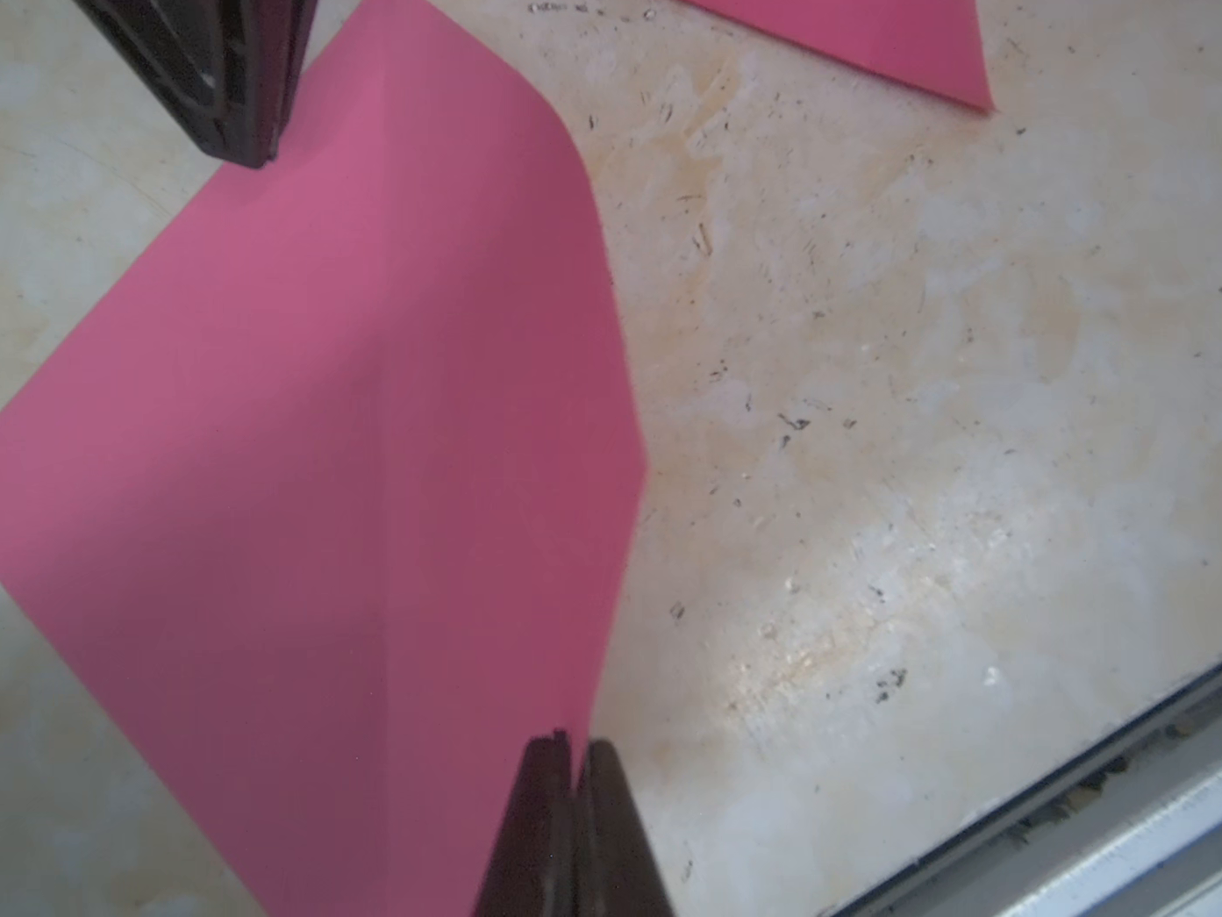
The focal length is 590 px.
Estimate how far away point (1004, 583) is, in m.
0.14
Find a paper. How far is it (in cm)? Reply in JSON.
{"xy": [300, 490], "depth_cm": 14.9}
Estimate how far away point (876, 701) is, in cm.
13.9
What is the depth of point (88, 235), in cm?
16.1
